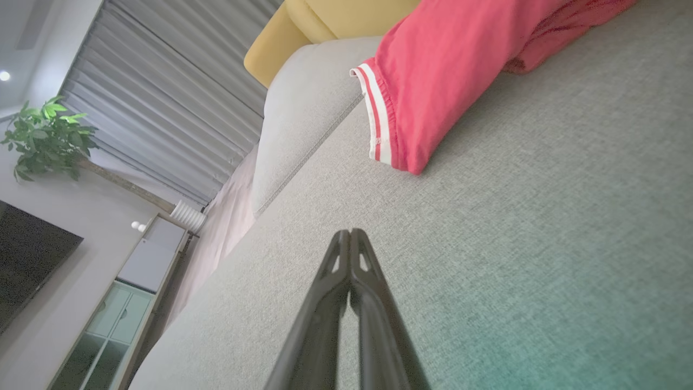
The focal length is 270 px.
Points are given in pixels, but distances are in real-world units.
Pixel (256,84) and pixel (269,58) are 0.96 m apart.
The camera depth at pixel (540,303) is 0.11 m.
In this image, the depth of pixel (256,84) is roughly 3.29 m.
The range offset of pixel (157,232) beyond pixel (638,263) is 2.54 m.
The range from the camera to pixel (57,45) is 2.60 m.
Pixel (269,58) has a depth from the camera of 2.44 m.
